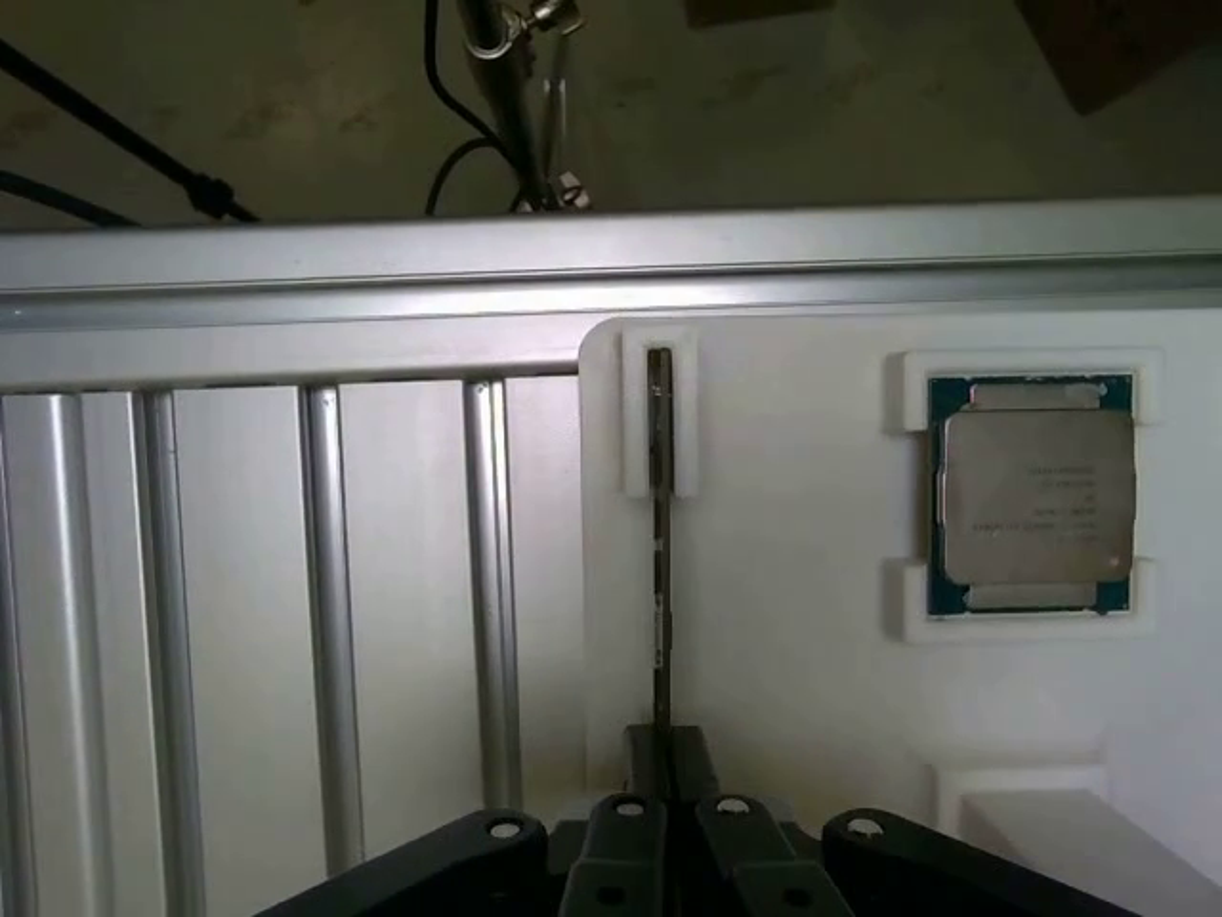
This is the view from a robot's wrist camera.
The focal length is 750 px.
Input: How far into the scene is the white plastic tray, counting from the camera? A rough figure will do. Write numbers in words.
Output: Seventeen centimetres
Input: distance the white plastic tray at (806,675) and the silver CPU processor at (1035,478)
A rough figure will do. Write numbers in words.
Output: Seven centimetres
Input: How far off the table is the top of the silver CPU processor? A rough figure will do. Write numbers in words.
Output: Two centimetres
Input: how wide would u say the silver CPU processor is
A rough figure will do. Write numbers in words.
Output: Four centimetres
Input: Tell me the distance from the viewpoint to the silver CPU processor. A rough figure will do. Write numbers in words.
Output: Sixteen centimetres
